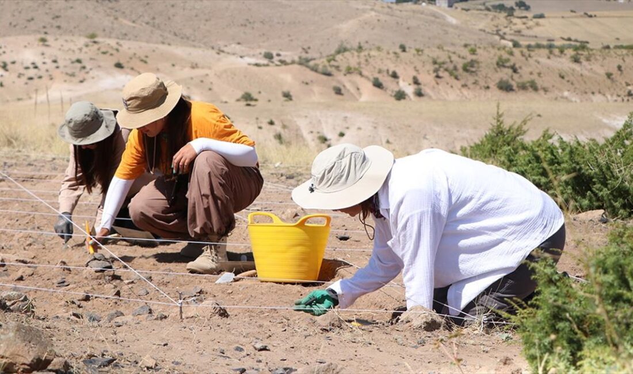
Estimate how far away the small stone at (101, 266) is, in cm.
491.0
